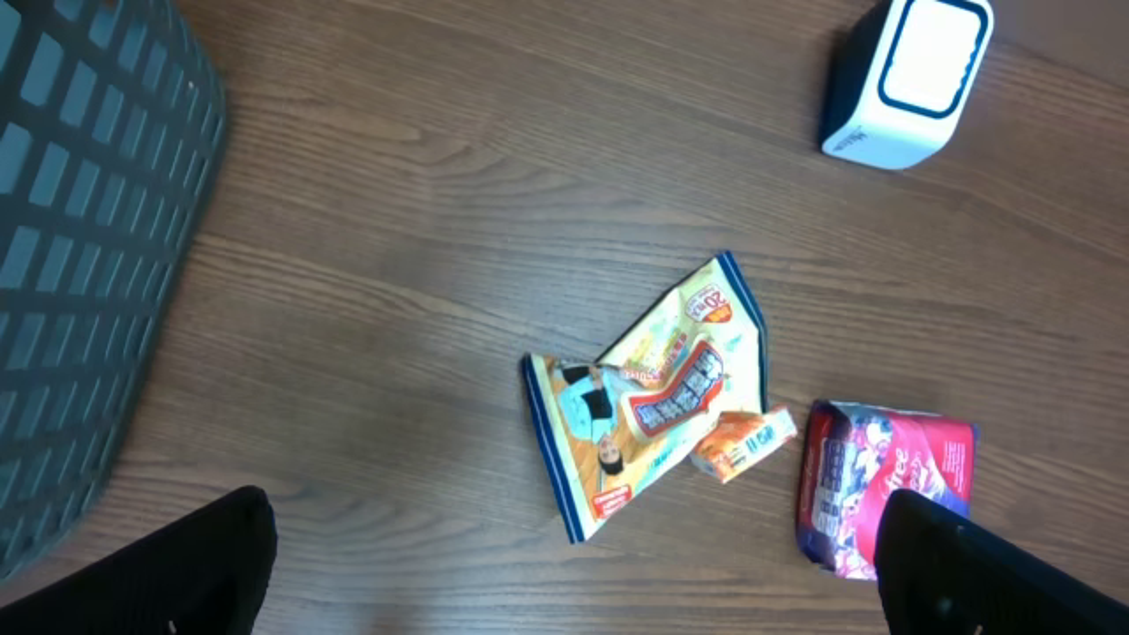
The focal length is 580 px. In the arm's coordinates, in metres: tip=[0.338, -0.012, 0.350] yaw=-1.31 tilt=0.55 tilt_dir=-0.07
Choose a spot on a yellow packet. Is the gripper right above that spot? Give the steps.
Yellow packet: at (625, 408)
Spot straight below the gripper: (475, 386)
Offset right in the image ≈ 0.106 m
Offset up in the image ≈ -0.013 m
Image right, in the arm's axes = (cos(yaw), sin(yaw)) = (cos(-1.31), sin(-1.31)) = (0.258, -0.966)
Image up, in the arm's axes = (-sin(yaw), cos(yaw)) = (0.966, 0.258)
Move = offset right × image right + offset up × image up = 0.106 × (0.258, -0.966) + (-0.013) × (0.966, 0.258) = (0.015, -0.106) m
New position = tip + move = (0.338, -0.012) + (0.015, -0.106) = (0.353, -0.118) m
Distance to move = √(0.015² + (-0.106)²) = 0.107 m
Lined up (within 0.02 m)? 0.107 ≥ 0.02, so no
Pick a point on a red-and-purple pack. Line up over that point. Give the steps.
Red-and-purple pack: at (879, 450)
Spot straight below the gripper: (475, 386)
Offset right in the image ≈ 0.307 m
Offset up in the image ≈ -0.046 m
Image right, in the arm's axes = (cos(yaw), sin(yaw)) = (cos(-1.31), sin(-1.31)) = (0.258, -0.966)
Image up, in the arm's axes = (-sin(yaw), cos(yaw)) = (0.966, 0.258)
Move = offset right × image right + offset up × image up = 0.307 × (0.258, -0.966) + (-0.046) × (0.966, 0.258) = (0.035, -0.308) m
New position = tip + move = (0.338, -0.012) + (0.035, -0.308) = (0.373, -0.320) m
Distance to move = √(0.035² + (-0.308)²) = 0.310 m
Lined up to begin with (within 0.02 m)? 0.310 ≥ 0.02, so no
